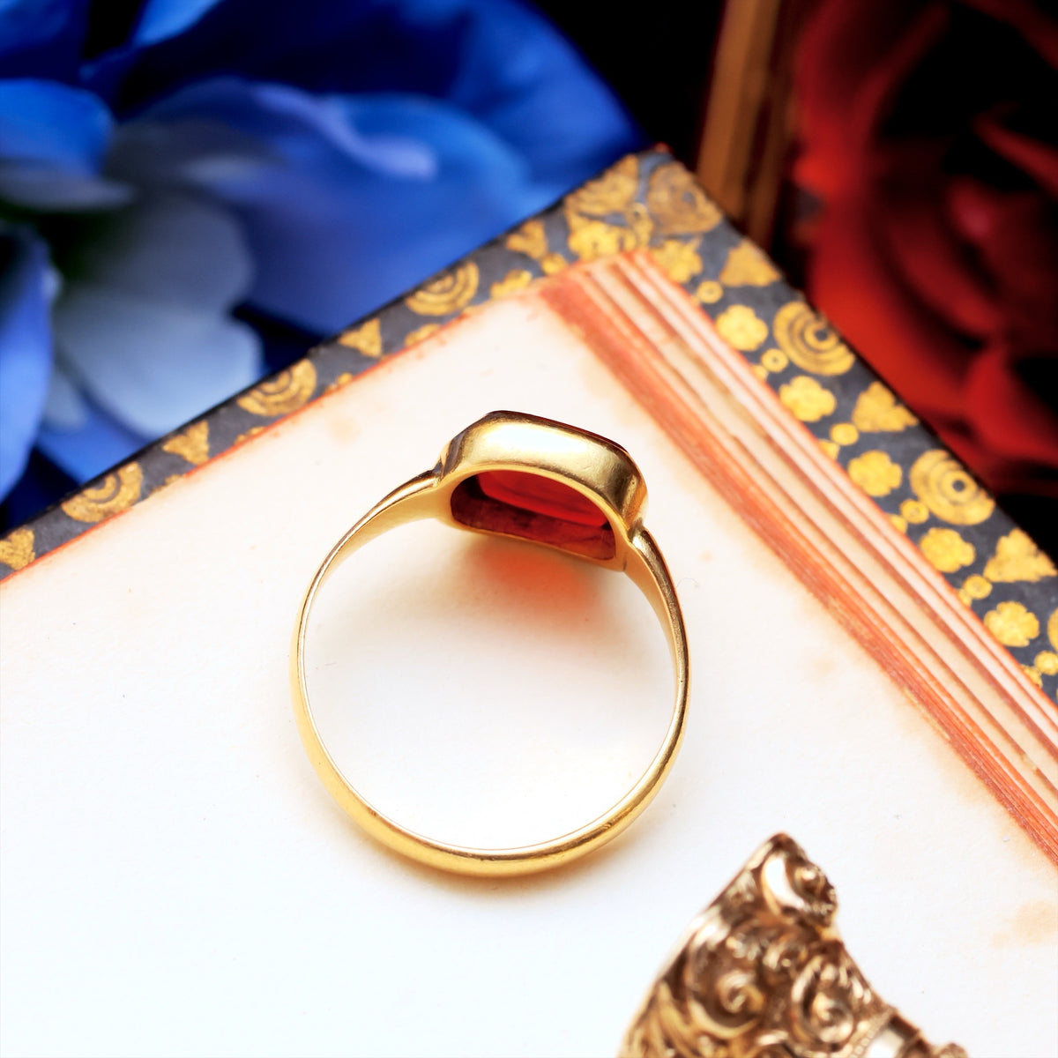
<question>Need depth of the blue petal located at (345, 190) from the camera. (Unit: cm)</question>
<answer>12.5 cm</answer>
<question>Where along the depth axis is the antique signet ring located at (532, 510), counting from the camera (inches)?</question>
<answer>4.2 in</answer>
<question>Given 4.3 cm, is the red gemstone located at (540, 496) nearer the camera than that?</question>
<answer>No</answer>
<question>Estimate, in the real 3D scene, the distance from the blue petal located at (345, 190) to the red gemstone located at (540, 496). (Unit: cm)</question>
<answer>3.1 cm</answer>
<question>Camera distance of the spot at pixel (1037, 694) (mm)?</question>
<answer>103 mm</answer>
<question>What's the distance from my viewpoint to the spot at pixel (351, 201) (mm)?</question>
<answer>125 mm</answer>
